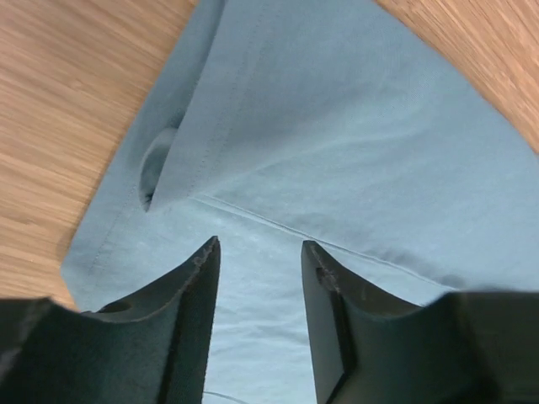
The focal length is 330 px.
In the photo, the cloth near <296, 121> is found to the right of the gripper.
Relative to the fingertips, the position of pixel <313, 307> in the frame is lower.
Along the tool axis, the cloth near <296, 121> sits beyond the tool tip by 7.1 cm.
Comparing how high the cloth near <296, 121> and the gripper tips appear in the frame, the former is higher.
